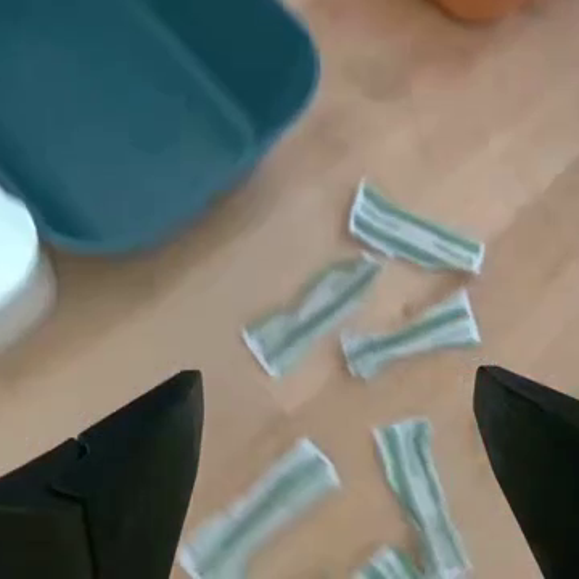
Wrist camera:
Before grasping the teal bin at <116, 102>, should you move the gripper right? (Y/N)
=> N.
From the wrist camera's point of view, how high or low is the teal bin at <116, 102> relative to the gripper's aim?
=> The teal bin at <116, 102> is 5.8 cm up.
Given the gripper's current pointing direction, how far ahead of the fingertips is the teal bin at <116, 102>?
=> I'd say 20.6 cm.
